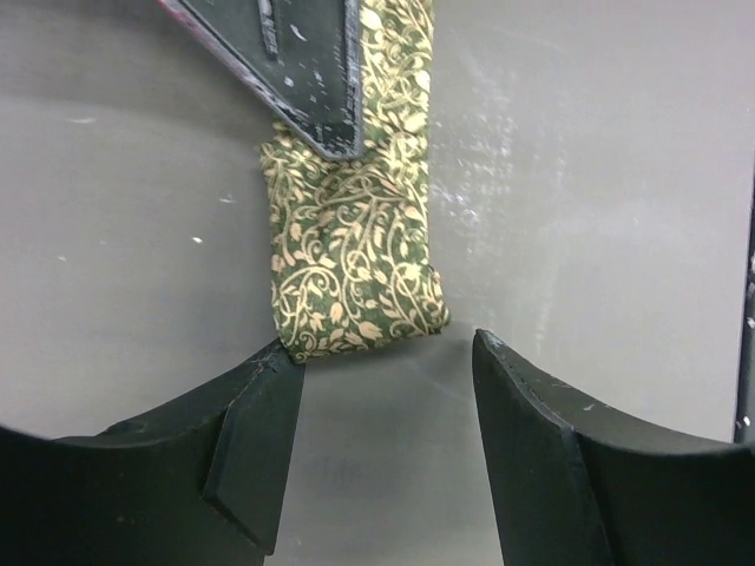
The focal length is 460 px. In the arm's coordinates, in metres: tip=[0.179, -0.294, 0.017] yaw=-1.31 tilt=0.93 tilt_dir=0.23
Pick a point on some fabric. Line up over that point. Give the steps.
Fabric: at (355, 280)
Spot straight below the gripper: (386, 342)
Error right in the picture ≈ -0.009 m
Error up in the picture ≈ 0.019 m
Picture right, in the arm's axes = (cos(yaw), sin(yaw)) = (cos(-1.31), sin(-1.31)) = (0.258, -0.966)
Picture up, in the arm's axes = (-sin(yaw), cos(yaw)) = (0.966, 0.258)
Move = error right × picture right + error up × picture up = -0.009 × (0.258, -0.966) + 0.019 × (0.966, 0.258) = (0.016, 0.014) m
New position = tip + move = (0.179, -0.294) + (0.016, 0.014) = (0.195, -0.280) m
Distance to move = √(0.016² + 0.014²) = 0.021 m
Already lined up (within 0.02 m)? 0.021 ≥ 0.02, so no
